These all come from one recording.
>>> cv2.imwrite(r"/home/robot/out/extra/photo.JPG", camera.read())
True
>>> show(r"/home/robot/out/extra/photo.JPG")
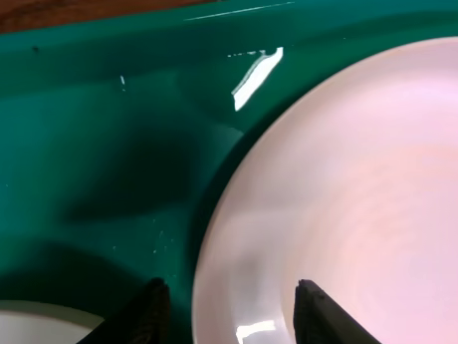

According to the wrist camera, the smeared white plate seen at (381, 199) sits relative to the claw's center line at 0.8 centimetres up.
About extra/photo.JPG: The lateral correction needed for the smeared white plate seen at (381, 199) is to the right.
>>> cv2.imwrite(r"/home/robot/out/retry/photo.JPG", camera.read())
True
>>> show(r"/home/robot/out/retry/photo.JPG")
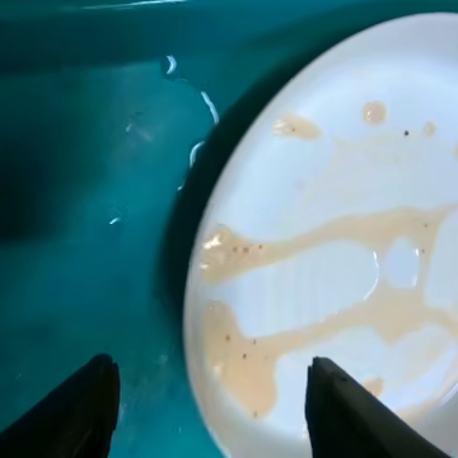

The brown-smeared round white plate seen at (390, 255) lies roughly 10.4 centimetres from the fingertips.
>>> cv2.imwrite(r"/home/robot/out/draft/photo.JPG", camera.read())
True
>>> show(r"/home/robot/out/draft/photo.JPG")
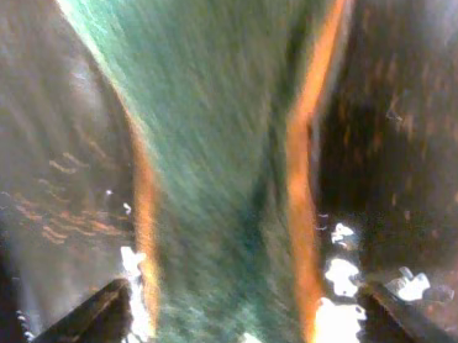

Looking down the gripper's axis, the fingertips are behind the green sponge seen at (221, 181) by 1.9 centimetres.
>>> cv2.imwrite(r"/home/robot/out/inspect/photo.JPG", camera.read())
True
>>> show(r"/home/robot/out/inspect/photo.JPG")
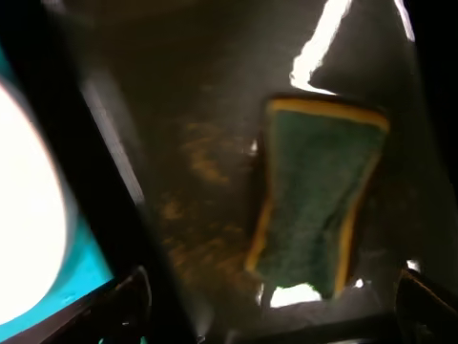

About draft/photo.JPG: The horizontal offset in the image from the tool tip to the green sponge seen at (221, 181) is 0.5 centimetres left.
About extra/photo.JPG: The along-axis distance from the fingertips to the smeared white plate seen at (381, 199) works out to 4.3 centimetres.
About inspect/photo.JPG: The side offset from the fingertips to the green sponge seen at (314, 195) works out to 2.0 centimetres right.
